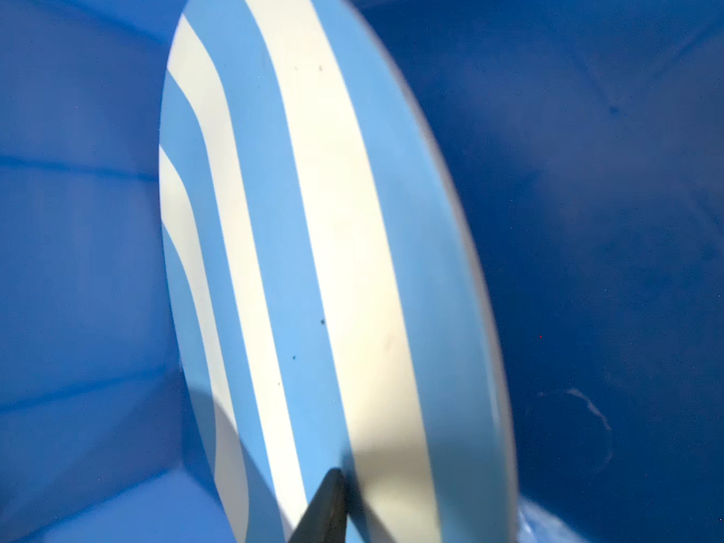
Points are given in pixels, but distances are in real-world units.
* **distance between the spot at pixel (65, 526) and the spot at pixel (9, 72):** 18.8 centimeters
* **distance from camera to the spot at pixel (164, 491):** 20.7 centimeters
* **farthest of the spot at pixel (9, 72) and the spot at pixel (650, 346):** The spot at pixel (9, 72)
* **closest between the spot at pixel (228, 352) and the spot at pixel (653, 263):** The spot at pixel (653, 263)
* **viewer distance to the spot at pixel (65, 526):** 18.6 centimeters
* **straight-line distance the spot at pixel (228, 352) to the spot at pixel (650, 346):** 13.9 centimeters
